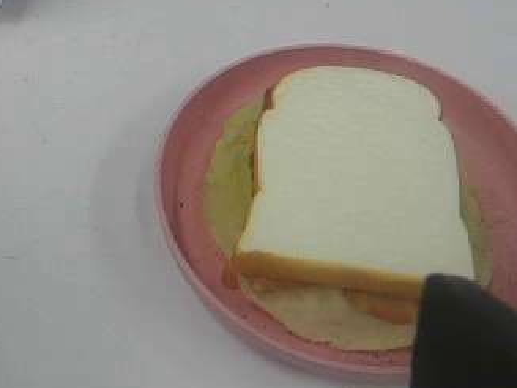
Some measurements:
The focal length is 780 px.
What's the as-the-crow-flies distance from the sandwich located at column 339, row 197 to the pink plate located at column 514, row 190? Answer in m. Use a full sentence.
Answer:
Going straight from the sandwich located at column 339, row 197 to the pink plate located at column 514, row 190 covers 0.11 m.
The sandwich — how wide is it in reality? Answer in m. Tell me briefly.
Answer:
In reality, the sandwich is 0.13 m wide.
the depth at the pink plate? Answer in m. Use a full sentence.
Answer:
Relative to the camera, the pink plate sits at a depth of 0.42 m.
